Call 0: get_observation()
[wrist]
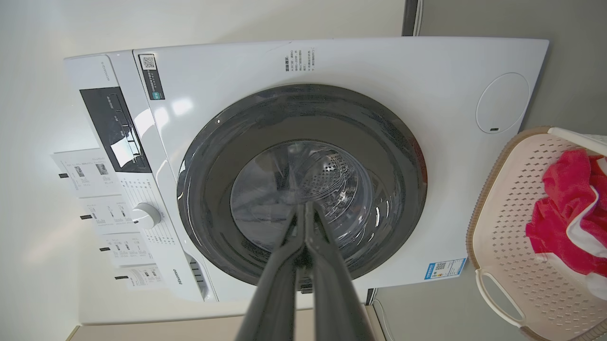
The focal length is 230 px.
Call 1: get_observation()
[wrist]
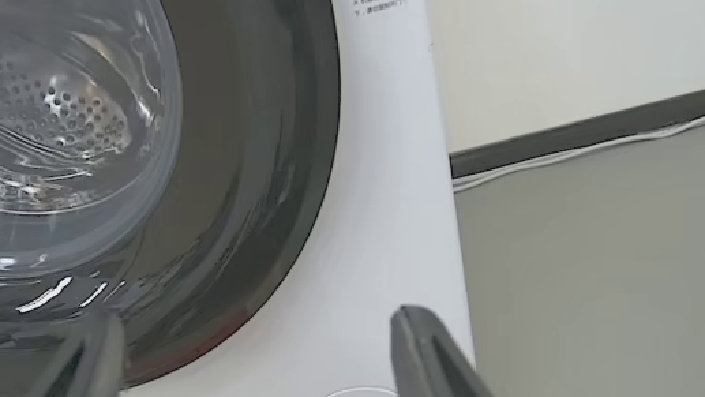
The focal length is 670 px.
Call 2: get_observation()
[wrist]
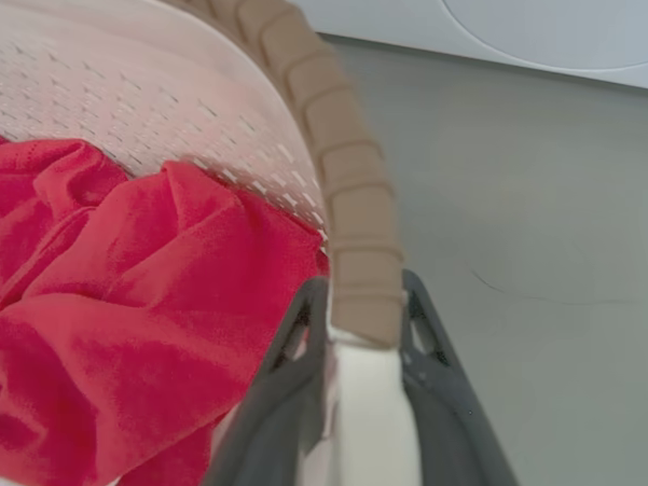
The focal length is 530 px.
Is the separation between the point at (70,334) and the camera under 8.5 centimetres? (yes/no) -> No
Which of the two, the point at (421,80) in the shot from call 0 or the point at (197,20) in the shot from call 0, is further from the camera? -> The point at (197,20) in the shot from call 0
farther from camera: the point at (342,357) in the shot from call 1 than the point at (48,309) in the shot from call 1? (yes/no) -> Yes
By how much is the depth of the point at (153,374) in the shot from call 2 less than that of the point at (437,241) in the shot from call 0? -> 48.8 centimetres
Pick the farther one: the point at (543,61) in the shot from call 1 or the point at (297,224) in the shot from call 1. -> The point at (543,61) in the shot from call 1
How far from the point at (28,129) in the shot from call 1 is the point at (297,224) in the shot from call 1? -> 22.5 centimetres
